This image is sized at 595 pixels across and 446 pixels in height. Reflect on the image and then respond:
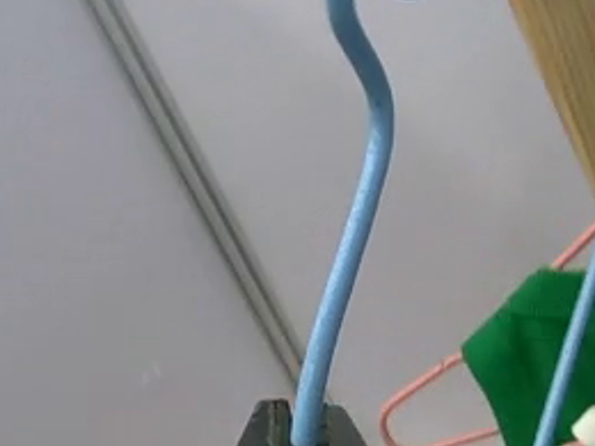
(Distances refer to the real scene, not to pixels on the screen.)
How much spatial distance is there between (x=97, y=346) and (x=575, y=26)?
0.668 meters

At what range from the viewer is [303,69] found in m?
0.946

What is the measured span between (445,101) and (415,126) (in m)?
0.047

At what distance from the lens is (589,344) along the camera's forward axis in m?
0.390

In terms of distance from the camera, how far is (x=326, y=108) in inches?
37.51

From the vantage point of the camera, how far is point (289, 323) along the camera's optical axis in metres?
1.174

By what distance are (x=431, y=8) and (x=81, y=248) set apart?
0.470 metres

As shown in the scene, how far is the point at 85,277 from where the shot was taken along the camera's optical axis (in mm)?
1018

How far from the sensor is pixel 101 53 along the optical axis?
107.1 centimetres

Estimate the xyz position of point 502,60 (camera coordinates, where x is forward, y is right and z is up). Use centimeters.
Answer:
(79.8, 18.0, 14.1)

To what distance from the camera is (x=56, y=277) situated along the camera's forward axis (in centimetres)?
99.2

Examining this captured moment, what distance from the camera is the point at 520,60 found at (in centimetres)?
78.7

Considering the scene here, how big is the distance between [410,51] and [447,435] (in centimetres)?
49.7

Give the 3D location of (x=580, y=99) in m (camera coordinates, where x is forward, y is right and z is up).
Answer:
(0.547, 0.171, 0.074)

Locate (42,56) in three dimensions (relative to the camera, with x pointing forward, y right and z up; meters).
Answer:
(1.022, -0.283, 0.184)

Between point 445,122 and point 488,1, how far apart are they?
0.130 m

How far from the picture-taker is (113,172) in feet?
3.483

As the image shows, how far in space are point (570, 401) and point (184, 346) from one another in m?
0.749
